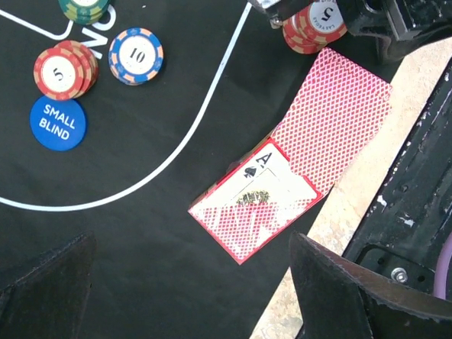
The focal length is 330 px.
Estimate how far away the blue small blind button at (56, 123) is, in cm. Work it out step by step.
Physical span: about 4.9 cm
Edge pixels: (29, 121), (86, 127)
Apparent span = sqrt((86 - 29)^2 + (127 - 121)^2) = 57 px
Depth = focal length * physical span / apparent span = 330 * 4.9 / 57 = 28.4 cm
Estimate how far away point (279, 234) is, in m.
0.295
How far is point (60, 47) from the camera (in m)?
0.253
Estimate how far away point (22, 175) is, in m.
0.292
